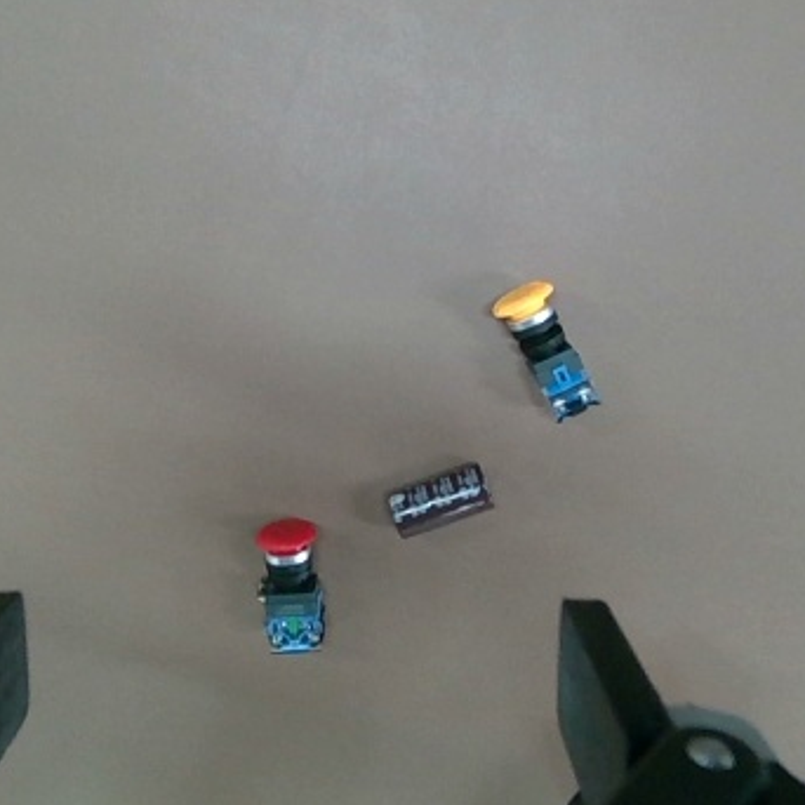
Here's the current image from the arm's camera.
Relative to the gripper, how far over to the left or right is the red-capped button located at (290, 535), in cm? Round it. Return JSON. Count right as positive.
=> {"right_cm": -3}
Relative to the gripper, how far over to the left or right is the yellow button located at (526, 300), in cm? Round it. Return JSON. Count right as positive.
=> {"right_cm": 11}
Along the approach axis only, how far from the fingertips to the yellow button located at (526, 300), in cm? Round it. Return JSON.
=> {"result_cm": 37}
